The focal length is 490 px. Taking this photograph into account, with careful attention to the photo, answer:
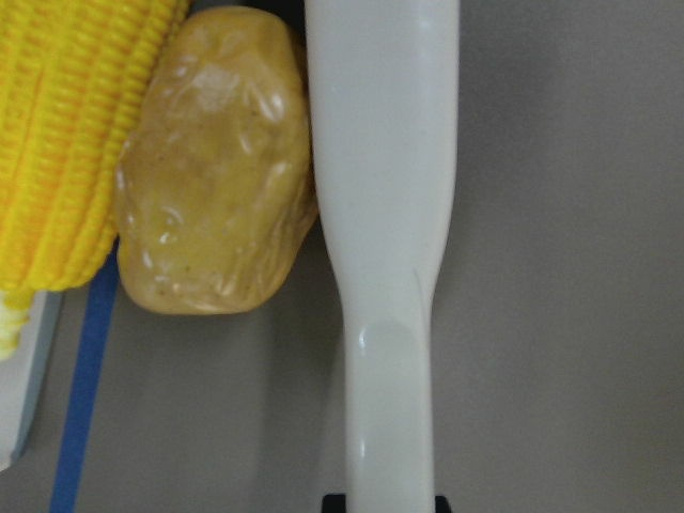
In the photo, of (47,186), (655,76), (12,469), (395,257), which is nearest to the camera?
(395,257)

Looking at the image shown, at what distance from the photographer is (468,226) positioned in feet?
0.60

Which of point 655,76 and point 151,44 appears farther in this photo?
point 655,76

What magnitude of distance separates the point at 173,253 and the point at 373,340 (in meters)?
0.06

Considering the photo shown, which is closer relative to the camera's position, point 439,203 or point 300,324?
point 439,203

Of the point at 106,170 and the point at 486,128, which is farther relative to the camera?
the point at 486,128

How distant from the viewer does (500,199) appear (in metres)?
0.18

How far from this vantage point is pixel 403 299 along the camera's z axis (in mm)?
122

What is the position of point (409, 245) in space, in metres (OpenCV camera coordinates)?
(0.016, -0.002, 0.122)

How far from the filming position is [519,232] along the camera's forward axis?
0.605 feet

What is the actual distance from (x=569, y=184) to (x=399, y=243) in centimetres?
9.4

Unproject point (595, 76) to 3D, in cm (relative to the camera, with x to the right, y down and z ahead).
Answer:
(8.9, -6.3, 17.4)

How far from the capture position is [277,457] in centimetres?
20.1

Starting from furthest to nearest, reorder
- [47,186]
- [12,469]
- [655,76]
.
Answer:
[12,469], [655,76], [47,186]

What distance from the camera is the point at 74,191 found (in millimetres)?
145

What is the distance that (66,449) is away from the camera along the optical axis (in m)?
0.20

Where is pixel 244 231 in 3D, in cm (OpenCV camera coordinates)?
(-2.7, -0.6, 13.5)

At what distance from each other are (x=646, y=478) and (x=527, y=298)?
0.311 feet

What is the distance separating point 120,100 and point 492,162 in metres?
0.12

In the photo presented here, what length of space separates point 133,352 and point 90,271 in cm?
4.5

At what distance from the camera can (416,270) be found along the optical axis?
0.12m

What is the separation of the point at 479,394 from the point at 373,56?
13.8 cm

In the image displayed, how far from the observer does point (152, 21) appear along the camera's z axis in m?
0.14
